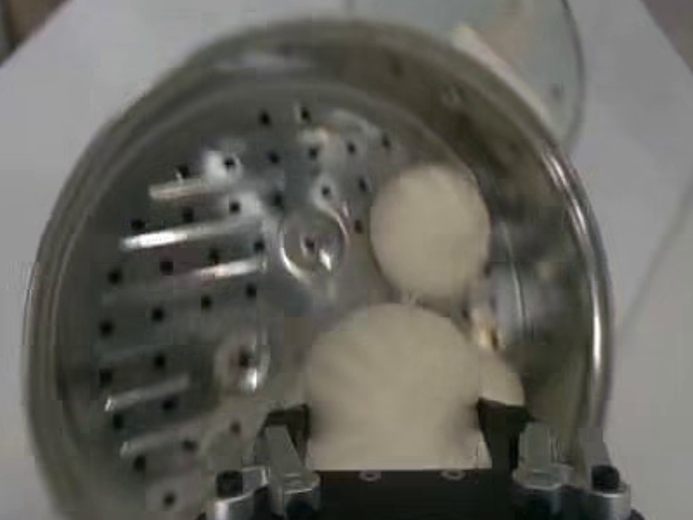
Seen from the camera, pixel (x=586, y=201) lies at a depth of 320 millimeters.
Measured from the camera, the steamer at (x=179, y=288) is 296 millimeters away.
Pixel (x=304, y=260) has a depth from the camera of 326 millimeters.
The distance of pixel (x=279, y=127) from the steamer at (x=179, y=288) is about 106 millimeters.
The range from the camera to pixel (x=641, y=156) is 661 millimeters.
